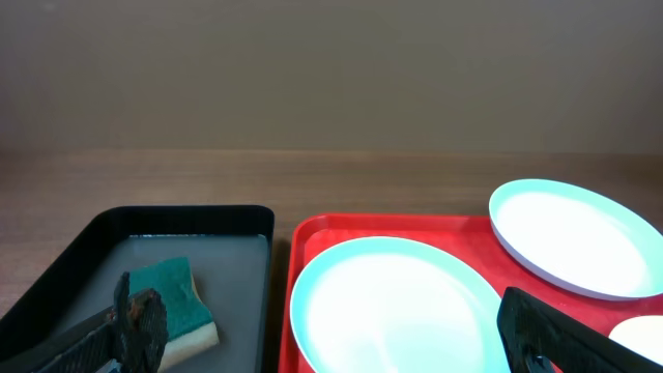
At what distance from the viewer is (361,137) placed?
24.22 inches

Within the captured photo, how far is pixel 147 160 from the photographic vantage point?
0.55m

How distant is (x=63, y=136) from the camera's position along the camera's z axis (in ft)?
1.85

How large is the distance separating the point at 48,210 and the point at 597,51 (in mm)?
867

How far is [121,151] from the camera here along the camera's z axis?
0.57 metres

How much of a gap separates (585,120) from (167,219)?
73.9 centimetres

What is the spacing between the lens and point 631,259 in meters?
0.37

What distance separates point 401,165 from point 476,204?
14.5 cm

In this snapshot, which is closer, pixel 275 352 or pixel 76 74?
pixel 275 352

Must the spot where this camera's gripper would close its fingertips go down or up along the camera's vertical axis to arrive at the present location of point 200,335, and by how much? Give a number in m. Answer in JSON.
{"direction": "down", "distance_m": 0.077}

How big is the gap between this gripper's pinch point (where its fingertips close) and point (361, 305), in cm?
22.5

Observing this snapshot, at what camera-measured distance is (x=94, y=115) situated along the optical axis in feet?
1.81

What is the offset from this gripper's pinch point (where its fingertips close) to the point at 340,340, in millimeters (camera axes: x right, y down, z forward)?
(7, 92, 180)

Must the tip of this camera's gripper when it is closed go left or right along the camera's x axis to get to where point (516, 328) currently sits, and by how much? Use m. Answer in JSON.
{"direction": "right", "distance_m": 0.049}

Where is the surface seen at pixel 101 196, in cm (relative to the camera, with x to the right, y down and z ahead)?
(-31.2, 1.2, 44.9)

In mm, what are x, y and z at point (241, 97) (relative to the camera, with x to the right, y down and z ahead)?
(-151, -149, 559)

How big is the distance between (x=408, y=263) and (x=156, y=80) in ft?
1.55

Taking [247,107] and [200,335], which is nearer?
[200,335]

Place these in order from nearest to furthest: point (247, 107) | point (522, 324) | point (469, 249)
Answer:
1. point (522, 324)
2. point (469, 249)
3. point (247, 107)

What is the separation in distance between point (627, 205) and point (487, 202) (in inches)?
8.47

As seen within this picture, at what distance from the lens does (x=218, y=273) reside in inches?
13.07

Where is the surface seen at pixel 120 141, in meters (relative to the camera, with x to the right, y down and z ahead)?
(-0.367, -0.079, 0.579)

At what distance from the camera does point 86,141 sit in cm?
57.3

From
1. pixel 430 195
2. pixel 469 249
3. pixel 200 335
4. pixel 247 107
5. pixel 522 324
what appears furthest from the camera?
pixel 247 107

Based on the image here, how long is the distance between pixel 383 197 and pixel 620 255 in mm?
279

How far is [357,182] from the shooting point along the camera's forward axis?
511 millimetres

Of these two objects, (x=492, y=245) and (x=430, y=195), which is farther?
(x=430, y=195)
